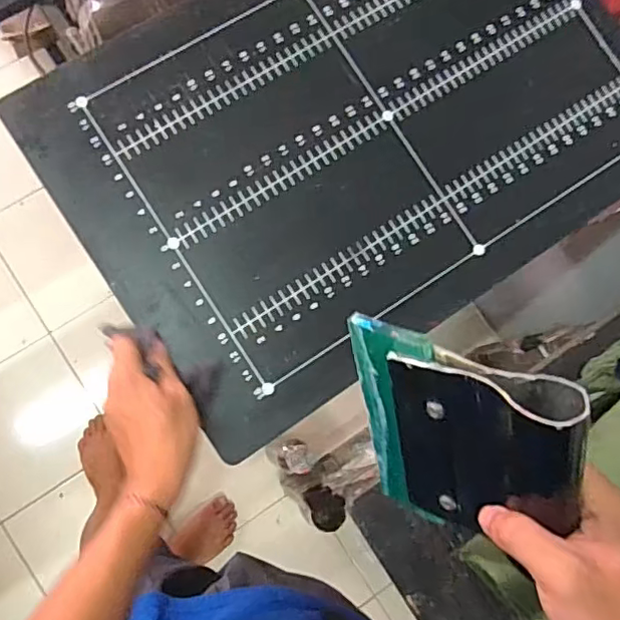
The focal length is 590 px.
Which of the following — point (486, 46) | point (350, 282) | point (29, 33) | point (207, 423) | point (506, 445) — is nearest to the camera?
point (506, 445)

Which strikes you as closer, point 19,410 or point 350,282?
point 350,282

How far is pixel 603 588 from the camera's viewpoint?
305 millimetres

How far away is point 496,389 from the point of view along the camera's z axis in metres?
0.30

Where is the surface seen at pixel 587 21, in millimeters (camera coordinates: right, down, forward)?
(291, -307, 696)

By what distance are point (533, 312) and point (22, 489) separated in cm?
124.3

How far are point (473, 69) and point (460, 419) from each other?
44.9 cm

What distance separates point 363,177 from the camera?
598 mm

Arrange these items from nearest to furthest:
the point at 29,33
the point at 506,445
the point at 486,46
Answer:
the point at 506,445 → the point at 486,46 → the point at 29,33

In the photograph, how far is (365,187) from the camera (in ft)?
1.96

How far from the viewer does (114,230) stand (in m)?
0.52

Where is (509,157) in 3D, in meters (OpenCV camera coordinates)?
(0.197, -0.153, 0.639)

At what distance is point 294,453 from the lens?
1180mm

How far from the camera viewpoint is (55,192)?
20.40 inches

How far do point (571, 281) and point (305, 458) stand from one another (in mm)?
633

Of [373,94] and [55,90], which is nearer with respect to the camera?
[55,90]

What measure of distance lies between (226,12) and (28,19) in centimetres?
86.8

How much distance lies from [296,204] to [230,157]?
78mm

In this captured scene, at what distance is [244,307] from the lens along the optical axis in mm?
543

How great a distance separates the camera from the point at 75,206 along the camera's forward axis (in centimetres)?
51.8

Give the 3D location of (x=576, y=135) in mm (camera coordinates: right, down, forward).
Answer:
(270, -178, 665)

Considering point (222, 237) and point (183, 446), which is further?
point (222, 237)

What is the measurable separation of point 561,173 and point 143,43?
1.436 feet
